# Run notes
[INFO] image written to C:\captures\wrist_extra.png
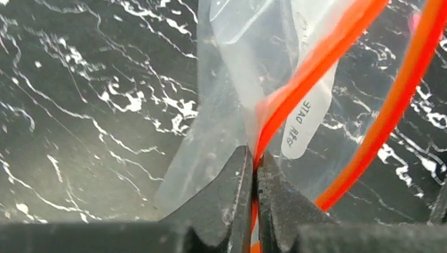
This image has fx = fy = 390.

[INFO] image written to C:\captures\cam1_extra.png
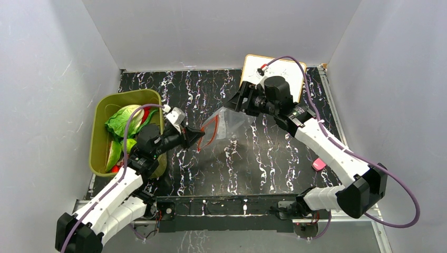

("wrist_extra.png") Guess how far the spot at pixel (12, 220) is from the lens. 12.7 inches
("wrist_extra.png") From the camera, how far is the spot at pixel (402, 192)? 16.1 inches
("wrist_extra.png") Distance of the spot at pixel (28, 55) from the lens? 15.7 inches
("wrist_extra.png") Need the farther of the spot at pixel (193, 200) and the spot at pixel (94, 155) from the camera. The spot at pixel (94, 155)
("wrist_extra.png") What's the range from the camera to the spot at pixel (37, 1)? 17.2 inches
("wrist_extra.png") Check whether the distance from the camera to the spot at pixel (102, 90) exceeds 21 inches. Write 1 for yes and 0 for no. 0
